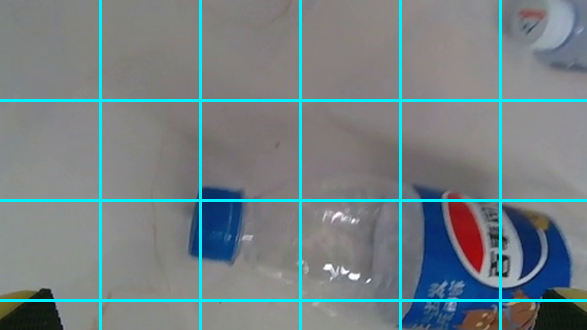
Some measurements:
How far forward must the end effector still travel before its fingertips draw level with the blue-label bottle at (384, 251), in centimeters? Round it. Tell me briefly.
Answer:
Around 11cm to go.
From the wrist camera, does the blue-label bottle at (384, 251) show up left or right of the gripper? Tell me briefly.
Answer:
I'd say right.
